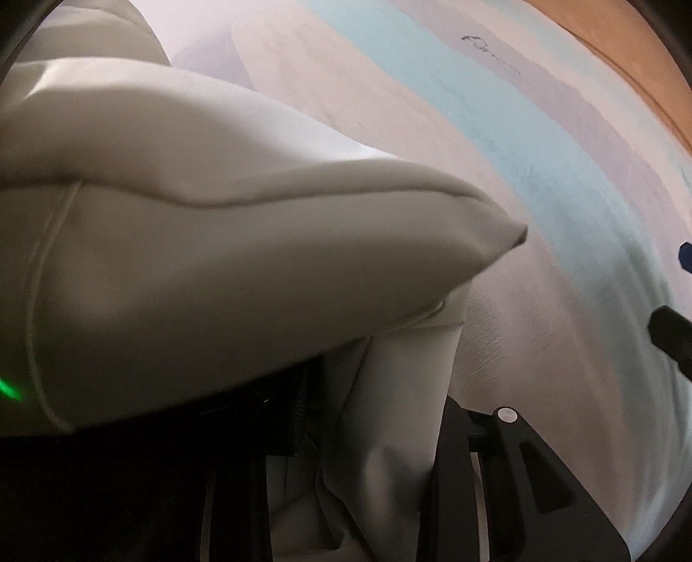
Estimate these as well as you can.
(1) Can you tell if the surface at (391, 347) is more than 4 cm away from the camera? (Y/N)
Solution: Y
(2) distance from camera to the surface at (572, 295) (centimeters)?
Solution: 10.0 cm from the camera.
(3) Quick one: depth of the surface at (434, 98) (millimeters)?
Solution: Somewhere near 168 mm.
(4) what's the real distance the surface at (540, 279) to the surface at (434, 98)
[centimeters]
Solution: They're about 16.2 cm apart.
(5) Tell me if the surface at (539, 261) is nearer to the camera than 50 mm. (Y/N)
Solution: N
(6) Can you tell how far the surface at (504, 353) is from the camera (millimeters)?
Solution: Maybe 99 mm.
